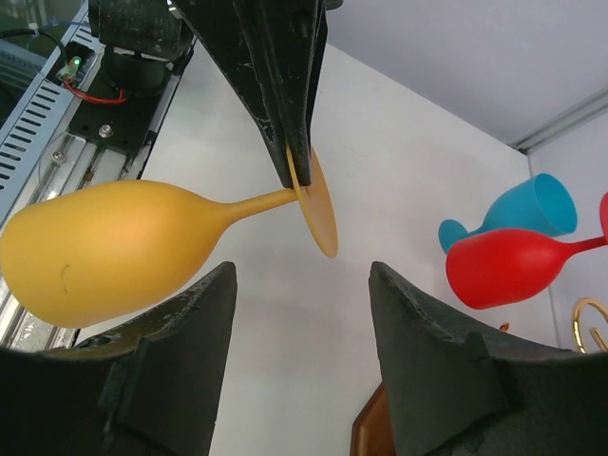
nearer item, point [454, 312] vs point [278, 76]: point [454, 312]
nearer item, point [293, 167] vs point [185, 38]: point [293, 167]
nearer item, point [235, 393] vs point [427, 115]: point [235, 393]
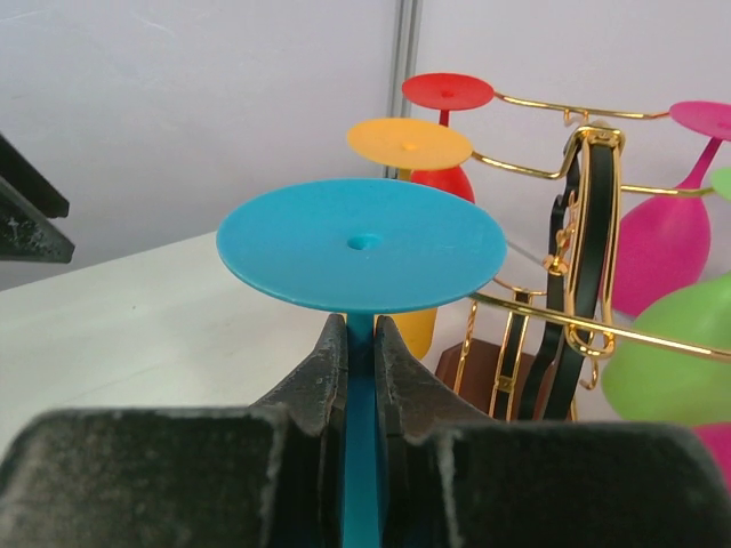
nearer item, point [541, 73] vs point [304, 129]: point [541, 73]
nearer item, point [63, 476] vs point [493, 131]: point [63, 476]
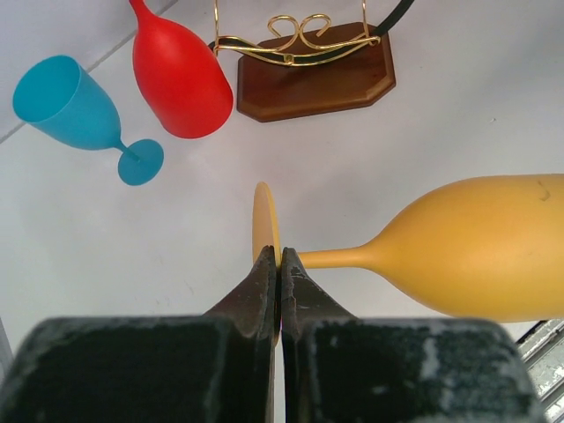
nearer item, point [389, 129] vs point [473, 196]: point [473, 196]
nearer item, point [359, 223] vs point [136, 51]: point [136, 51]
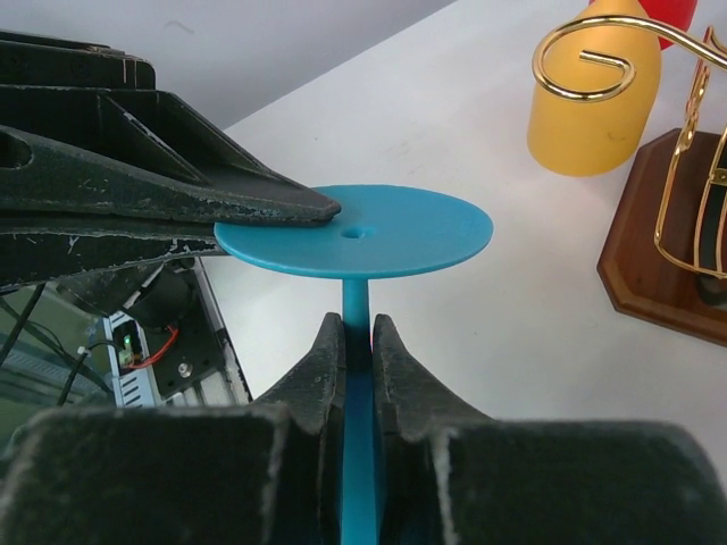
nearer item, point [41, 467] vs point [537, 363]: point [41, 467]
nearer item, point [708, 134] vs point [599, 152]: point [599, 152]
